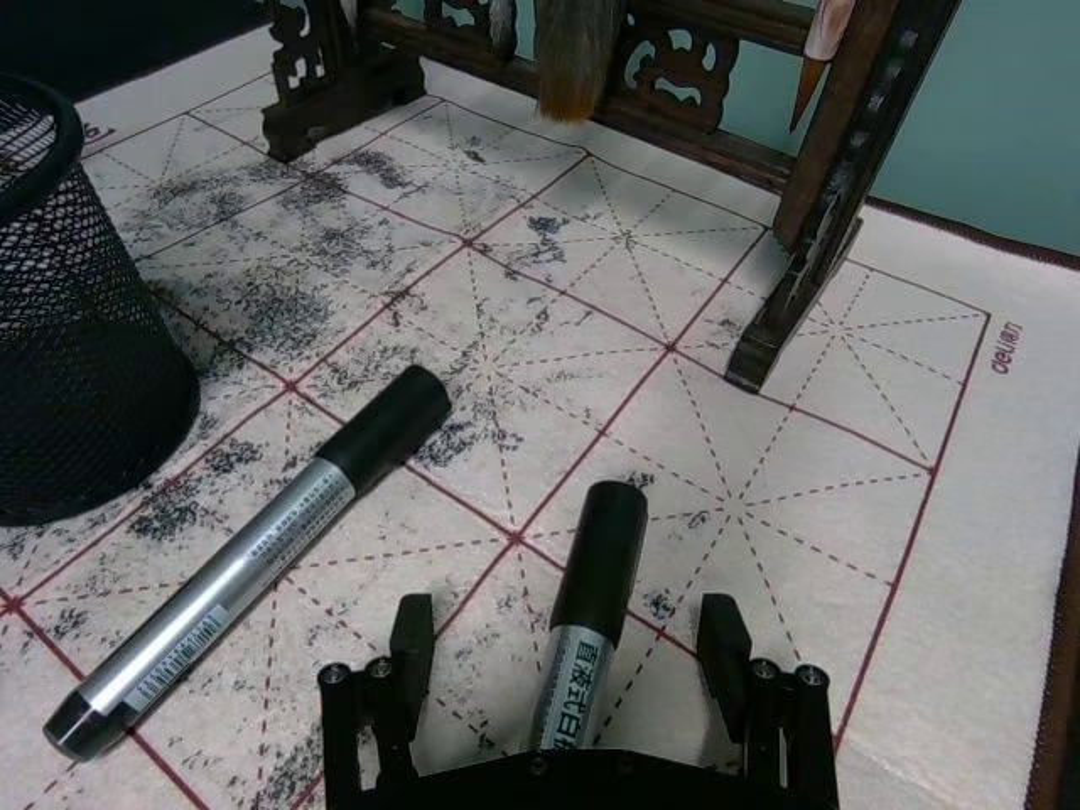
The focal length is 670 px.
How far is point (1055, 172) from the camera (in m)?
0.28
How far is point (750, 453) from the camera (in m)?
0.22
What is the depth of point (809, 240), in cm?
21.0
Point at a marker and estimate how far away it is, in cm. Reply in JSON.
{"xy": [383, 434], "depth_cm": 20.6}
